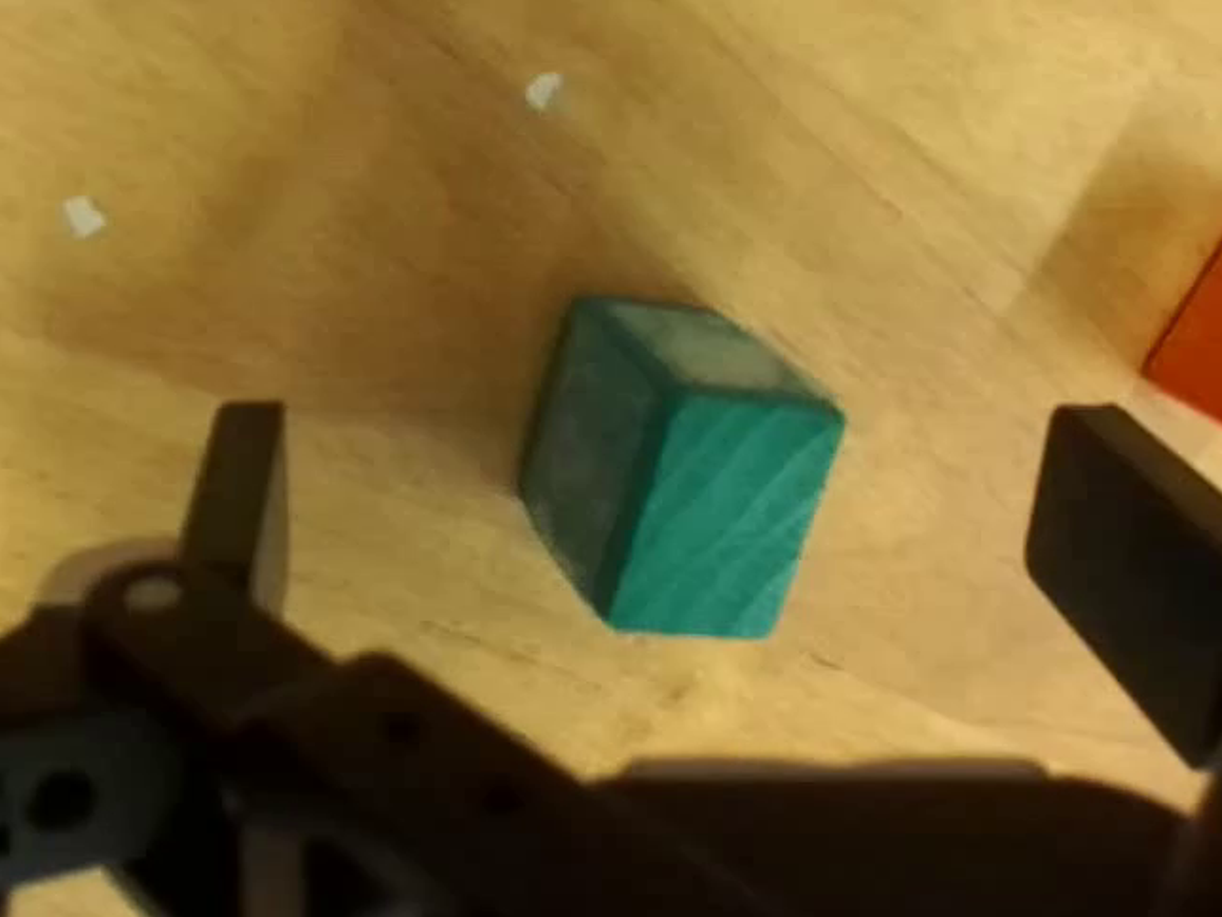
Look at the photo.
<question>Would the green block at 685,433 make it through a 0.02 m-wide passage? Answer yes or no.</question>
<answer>no</answer>
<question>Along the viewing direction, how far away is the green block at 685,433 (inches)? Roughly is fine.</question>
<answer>6 in</answer>
